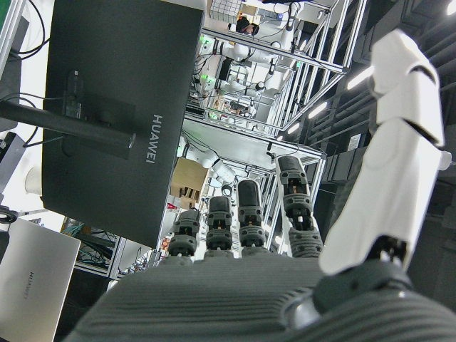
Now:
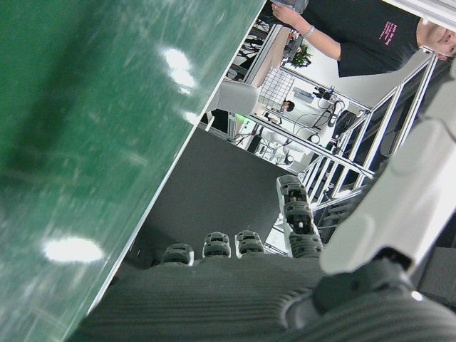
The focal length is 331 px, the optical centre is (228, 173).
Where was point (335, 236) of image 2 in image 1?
on the gripper
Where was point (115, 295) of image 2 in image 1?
on the gripper
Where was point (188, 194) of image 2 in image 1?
[113, 55]
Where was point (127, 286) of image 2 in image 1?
on the gripper
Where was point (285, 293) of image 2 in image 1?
on the gripper
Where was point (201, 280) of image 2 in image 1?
on the gripper
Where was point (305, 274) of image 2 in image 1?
on the gripper
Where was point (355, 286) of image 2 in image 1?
on the gripper
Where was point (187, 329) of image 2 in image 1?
on the gripper
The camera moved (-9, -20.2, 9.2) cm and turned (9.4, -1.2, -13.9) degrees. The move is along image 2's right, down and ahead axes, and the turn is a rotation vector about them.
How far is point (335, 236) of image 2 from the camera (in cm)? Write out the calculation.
Match in image 1: it moves with the camera, so can't triangulate
Estimated depth ≈ 7.7 cm
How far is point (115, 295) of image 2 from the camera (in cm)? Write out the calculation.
Match in image 1: it moves with the camera, so can't triangulate
Estimated depth ≈ 8.2 cm
